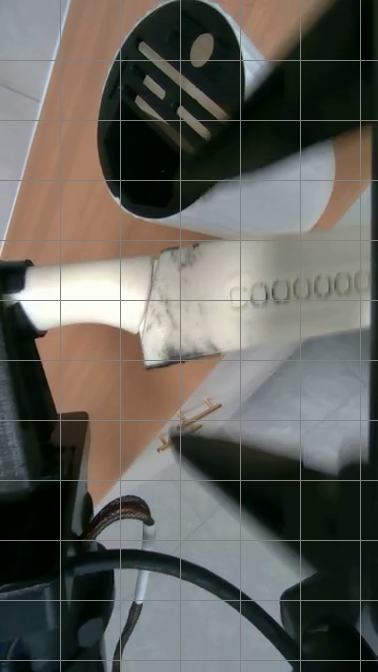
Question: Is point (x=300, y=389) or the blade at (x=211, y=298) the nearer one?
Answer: the blade at (x=211, y=298)

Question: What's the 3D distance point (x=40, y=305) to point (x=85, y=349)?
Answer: 61.8 centimeters

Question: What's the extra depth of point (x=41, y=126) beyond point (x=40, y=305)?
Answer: 57.7 centimeters

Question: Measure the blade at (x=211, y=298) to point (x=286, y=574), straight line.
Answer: 128.5 centimeters

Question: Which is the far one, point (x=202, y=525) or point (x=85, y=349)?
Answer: point (x=202, y=525)

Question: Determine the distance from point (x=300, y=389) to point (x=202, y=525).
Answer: 59.6 centimeters

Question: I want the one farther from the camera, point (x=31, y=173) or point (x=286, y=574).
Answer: point (x=286, y=574)

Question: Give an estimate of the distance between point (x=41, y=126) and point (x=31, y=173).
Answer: 9.9 centimeters

